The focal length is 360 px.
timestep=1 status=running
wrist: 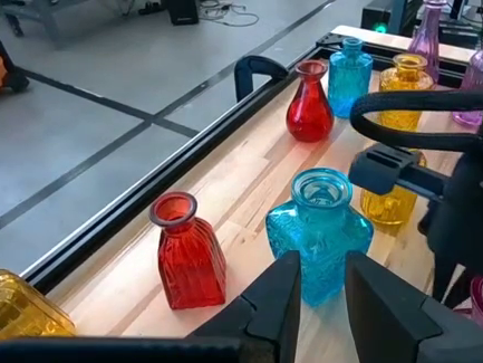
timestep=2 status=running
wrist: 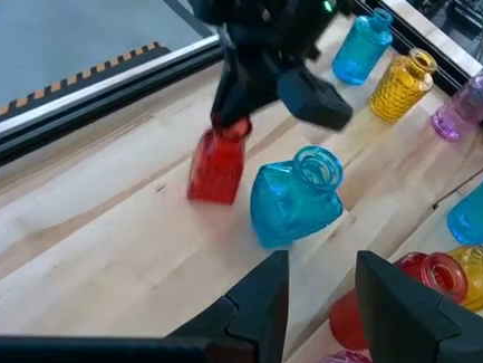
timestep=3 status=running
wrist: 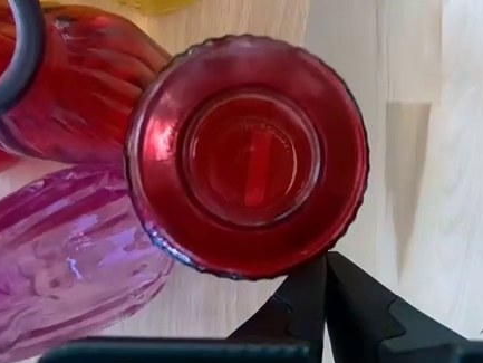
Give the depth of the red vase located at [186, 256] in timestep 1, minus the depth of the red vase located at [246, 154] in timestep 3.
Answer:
21 centimetres.
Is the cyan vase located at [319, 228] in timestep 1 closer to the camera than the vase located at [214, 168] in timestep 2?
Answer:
Yes.
